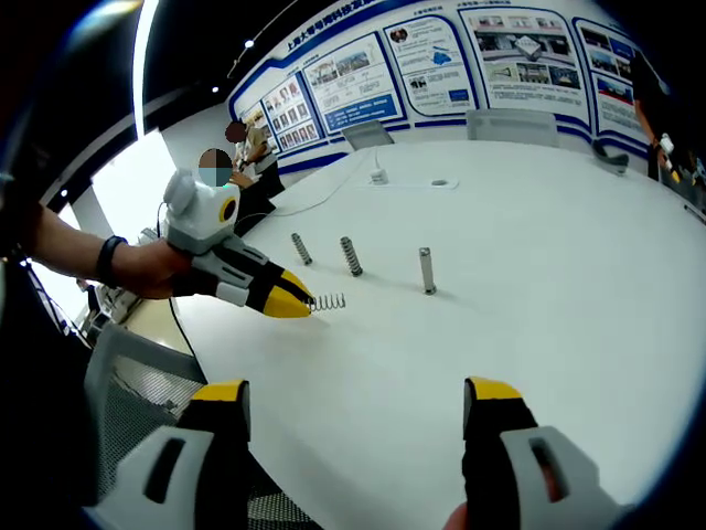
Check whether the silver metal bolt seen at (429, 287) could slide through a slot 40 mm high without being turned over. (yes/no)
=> no
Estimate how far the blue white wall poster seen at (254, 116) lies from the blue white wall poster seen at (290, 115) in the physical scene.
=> roughly 1022 mm
